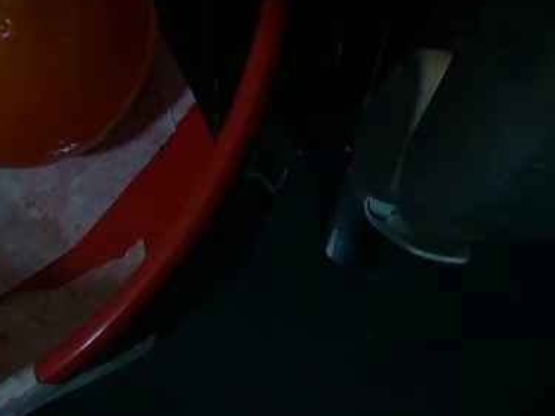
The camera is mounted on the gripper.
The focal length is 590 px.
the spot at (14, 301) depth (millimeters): 125
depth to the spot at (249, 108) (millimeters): 60
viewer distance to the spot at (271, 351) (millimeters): 599
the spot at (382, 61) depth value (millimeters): 72
